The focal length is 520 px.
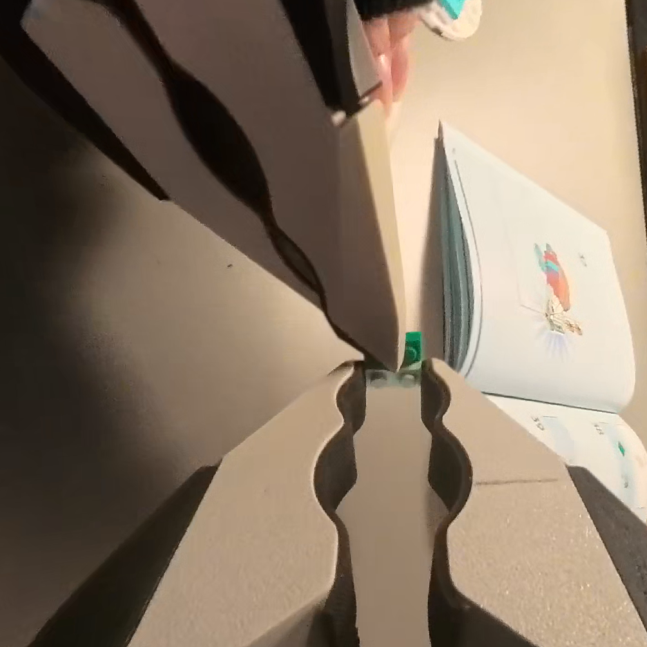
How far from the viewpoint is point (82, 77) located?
0.123m

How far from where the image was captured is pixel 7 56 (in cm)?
13.1

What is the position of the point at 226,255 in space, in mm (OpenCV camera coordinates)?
(-28, -19, 176)

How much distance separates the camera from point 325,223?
110 millimetres

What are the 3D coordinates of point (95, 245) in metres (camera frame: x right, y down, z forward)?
(-0.058, -0.018, 0.154)

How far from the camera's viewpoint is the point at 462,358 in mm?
218

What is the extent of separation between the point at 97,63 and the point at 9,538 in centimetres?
10.4

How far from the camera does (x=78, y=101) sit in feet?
0.422

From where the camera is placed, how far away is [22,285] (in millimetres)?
142

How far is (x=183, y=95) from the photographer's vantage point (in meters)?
0.117

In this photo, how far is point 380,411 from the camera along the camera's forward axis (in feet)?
0.653

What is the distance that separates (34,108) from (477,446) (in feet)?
0.457

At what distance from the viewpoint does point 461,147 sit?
26.1cm

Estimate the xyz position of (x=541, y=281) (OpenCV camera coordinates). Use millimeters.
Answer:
(115, -20, 262)
